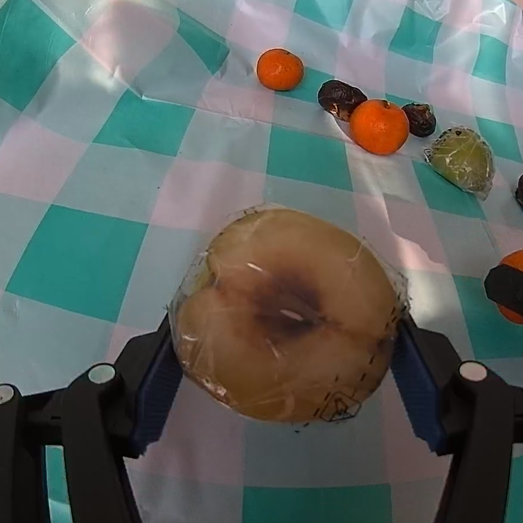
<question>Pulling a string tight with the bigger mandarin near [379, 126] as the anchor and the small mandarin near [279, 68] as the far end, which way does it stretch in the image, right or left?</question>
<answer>Left.</answer>
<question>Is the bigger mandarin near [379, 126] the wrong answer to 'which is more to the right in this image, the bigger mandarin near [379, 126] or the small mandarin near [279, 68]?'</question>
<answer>No.</answer>
